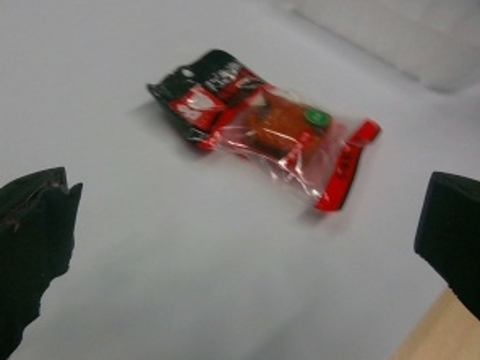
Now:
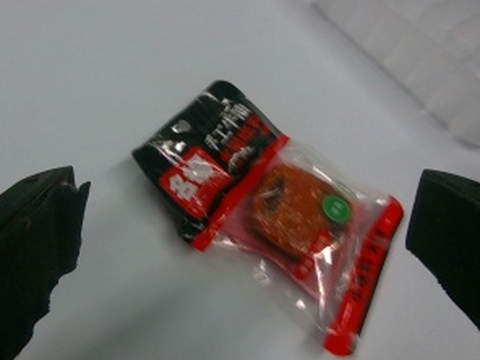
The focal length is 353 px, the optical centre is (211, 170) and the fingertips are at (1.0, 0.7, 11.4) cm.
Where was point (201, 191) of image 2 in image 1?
[204, 114]
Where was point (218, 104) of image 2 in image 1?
[214, 63]
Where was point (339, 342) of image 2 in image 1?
[328, 204]
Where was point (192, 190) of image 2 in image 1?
[196, 114]
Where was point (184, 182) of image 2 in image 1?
[189, 109]
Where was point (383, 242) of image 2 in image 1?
[360, 143]
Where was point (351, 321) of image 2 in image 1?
[336, 191]
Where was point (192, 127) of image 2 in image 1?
[194, 74]
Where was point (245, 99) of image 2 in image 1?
[237, 60]
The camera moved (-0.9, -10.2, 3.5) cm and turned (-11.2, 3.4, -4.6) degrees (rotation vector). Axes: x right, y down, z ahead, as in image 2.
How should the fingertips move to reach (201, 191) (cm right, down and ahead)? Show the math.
In image 1: (204, 114)
Lens distortion: small
With the camera's turn undone = (204, 114) rotated by (11.2, -3.4, 4.6) degrees = (190, 39)
Disparity in y = 39 - 191 = -152 px
Pixels from centre = 39 - 170 = -131 px
Depth = (focal length · move down - pixels from centre · move ahead) / disparity = (353 · (-10.2) - (-131) · 3.5) / (-152) = (-3600.6 - (-458.5)) / (-152) = -3142.1 / (-152) = 20.7 cm
Right of the camera = (x - centre x) · depth / focal length = (201 - 211) · 20.7 / 353 = -0.6 cm
Down from the camera = (y - centre y) · depth / focal length = (191 - 170) · 20.7 / 353 = 1.2 cm
From the fingertips = (right, down, depth) - fingertips = (-0.6, 1.2, 20.7) - (1.0, 0.7, 11.4) = (-1.6, 0.5, 9.3) cm
If I closed now, would that point be between the fingertips? no
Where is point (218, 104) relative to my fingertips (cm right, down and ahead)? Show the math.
In image 1: (214, 63)
Lens distortion: small
With the camera's turn undone = (214, 63) rotated by (11.2, -3.4, 4.6) degrees = (205, -18)
Disparity in y = -18 - 104 = -122 px
Pixels from centre = -18 - 170 = -188 px
Depth = (focal length · move down - pixels from centre · move ahead) / disparity = (353 · (-10.2) - (-188) · 3.5) / (-122) = (-3600.6 - (-658)) / (-122) = -2942.6 / (-122) = 24.1 cm
Right of the camera = (x - centre x) · depth / focal length = (218 - 211) · 24.1 / 353 = 0.5 cm
Down from the camera = (y - centre y) · depth / focal length = (104 - 170) · 24.1 / 353 = -4.5 cm
From the fingertips = (right, down, depth) - fingertips = (0.5, -4.5, 24.1) - (1.0, 0.7, 11.4) = (-0.5, -5.2, 12.7) cm
If I closed now, would that point be between the fingertips? no
